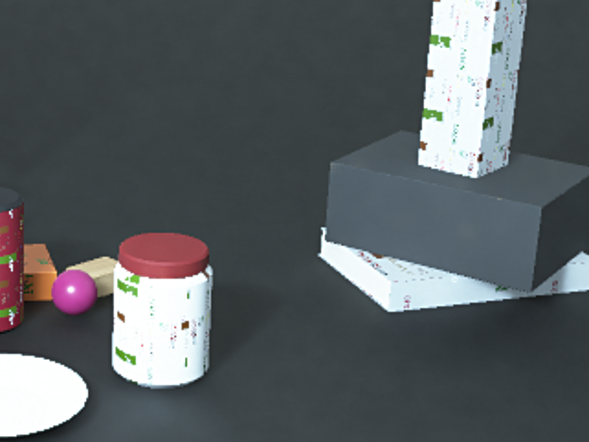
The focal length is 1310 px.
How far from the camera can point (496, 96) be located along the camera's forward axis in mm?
1296

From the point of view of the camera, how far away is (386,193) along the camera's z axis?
4.286 ft

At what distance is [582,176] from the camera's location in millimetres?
1331

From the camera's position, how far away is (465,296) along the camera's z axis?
1303 millimetres

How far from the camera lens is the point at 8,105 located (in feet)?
6.326

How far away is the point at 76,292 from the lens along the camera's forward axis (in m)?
1.188

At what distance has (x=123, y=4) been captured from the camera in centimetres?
278.7
